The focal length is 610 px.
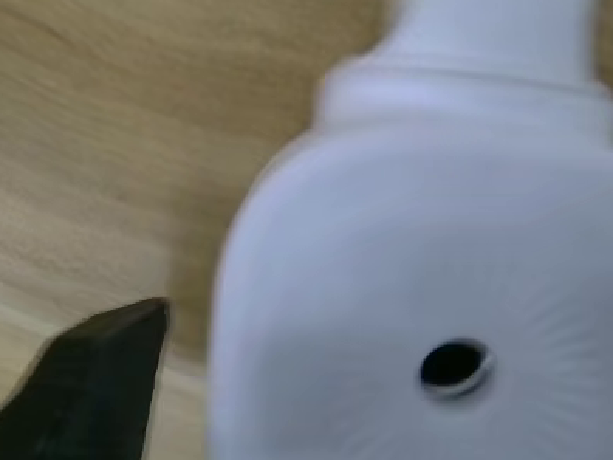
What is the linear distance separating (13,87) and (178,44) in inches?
1.08

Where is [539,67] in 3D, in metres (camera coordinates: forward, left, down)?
(0.070, -0.027, -0.019)

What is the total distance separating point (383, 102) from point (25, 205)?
0.065 meters

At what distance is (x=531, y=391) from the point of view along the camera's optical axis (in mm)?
68

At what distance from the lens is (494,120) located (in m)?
0.065

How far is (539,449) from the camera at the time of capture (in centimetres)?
7.0

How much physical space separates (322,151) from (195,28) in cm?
3.8

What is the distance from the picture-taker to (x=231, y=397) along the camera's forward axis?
0.224ft

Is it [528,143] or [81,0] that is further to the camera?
[81,0]

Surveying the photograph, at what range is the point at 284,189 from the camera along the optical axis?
0.066m

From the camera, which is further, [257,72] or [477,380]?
[257,72]

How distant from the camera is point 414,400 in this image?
69mm

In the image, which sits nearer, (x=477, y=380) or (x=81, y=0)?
(x=477, y=380)

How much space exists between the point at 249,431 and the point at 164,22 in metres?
0.060

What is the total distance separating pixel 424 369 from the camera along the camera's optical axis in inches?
2.83

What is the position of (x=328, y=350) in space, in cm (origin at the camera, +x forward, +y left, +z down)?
(6.7, -0.3, 1.4)

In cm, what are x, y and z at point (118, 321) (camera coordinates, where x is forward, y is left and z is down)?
(8.0, 2.5, 1.2)

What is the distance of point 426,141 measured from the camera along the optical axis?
0.063 metres

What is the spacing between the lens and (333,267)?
66 millimetres
